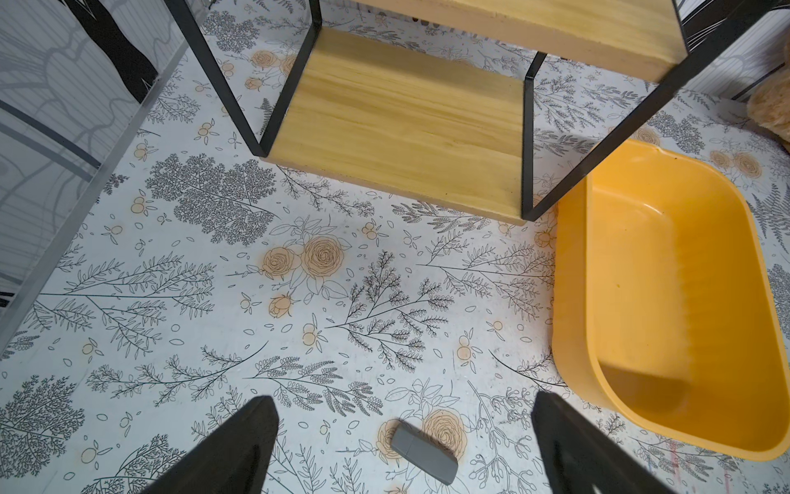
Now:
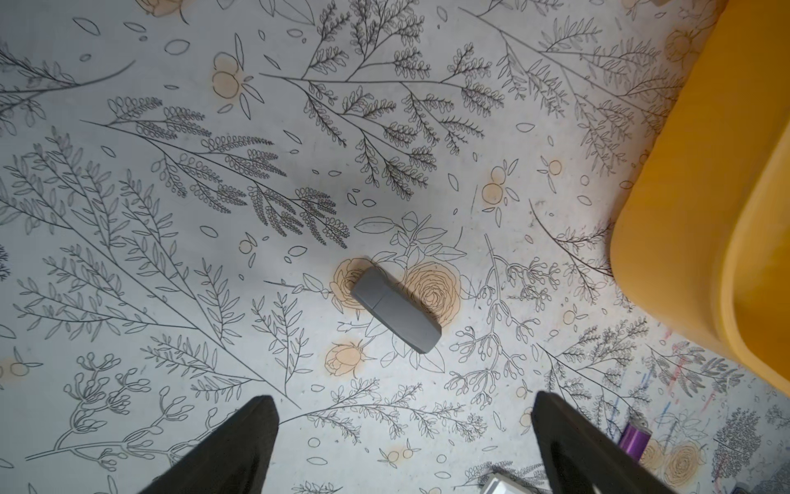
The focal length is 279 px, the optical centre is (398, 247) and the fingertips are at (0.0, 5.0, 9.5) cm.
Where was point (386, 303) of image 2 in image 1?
[414, 448]
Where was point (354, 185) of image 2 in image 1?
[380, 372]
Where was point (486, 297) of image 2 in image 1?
[484, 427]
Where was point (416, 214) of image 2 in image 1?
[420, 379]
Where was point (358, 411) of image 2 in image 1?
out of view
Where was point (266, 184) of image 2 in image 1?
[332, 386]
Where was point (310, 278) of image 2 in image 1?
[363, 442]
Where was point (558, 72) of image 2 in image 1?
[479, 274]
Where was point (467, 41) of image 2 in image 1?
[424, 277]
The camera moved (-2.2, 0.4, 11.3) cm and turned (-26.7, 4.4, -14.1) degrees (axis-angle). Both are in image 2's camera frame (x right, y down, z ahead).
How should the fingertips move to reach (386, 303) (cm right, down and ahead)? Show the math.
Same point in image 1: (414, 448)
Lens distortion: small, but non-square pixels can throw off triangulation
Estimated depth: about 14.1 cm
Right of the camera: about -0.6 cm
Down from the camera: about 2.6 cm
From the fingertips = (right, down, depth) - fingertips = (-0.6, 2.6, 14.1) - (0.0, 5.0, 9.5) = (-0.6, -2.4, 4.6) cm
Between the fingers? no
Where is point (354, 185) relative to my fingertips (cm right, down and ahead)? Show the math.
Same point in image 1: (380, 372)
Lens distortion: small, but non-square pixels can throw off triangulation
Estimated depth: about 13.7 cm
Right of the camera: about -2.2 cm
Down from the camera: about -2.8 cm
From the fingertips = (right, down, depth) - fingertips = (-2.2, -2.8, 13.7) - (0.0, 5.0, 9.5) = (-2.2, -7.8, 4.2) cm
Between the fingers? no
